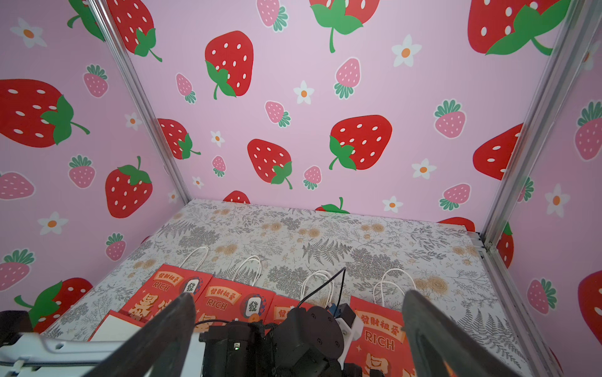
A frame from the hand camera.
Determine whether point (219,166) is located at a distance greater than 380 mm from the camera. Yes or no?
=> Yes
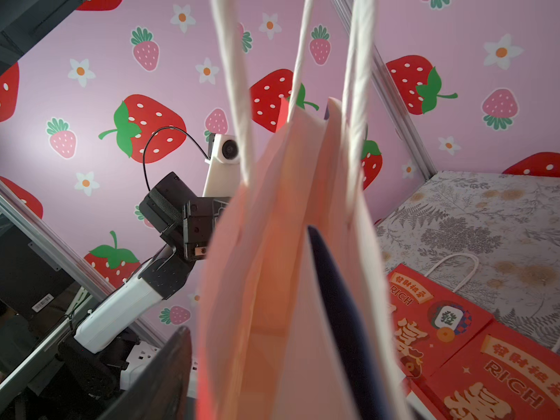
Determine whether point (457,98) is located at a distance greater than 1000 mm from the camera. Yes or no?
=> No
